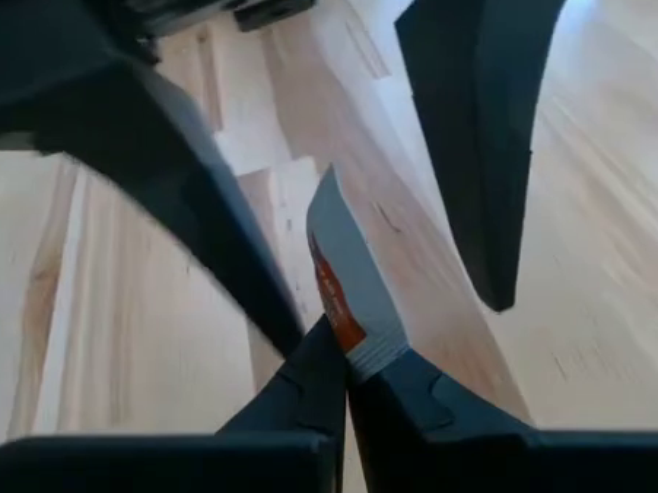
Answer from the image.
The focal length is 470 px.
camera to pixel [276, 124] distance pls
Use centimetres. 26.3
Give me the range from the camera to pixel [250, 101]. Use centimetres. 28.0
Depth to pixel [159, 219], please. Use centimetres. 9.0
